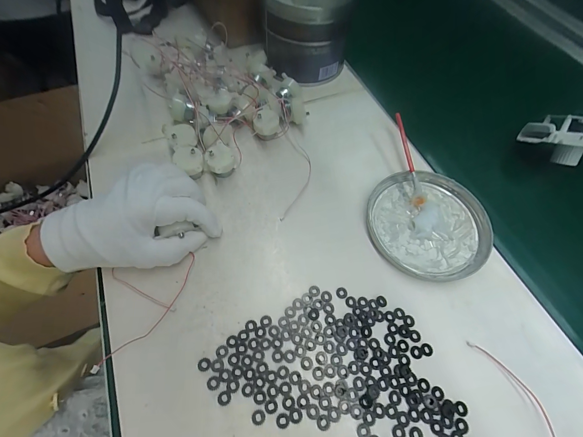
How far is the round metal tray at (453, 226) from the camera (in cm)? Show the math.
Edges: (366, 226), (491, 226)
Actual size ≈ 13.9 cm
Size in the image = 491 − 366 = 125 px
Focal length ≈ 280 px
Depth = focal length × actual size / size in the image = 280 × 13.9 / 125 = 31.1 cm
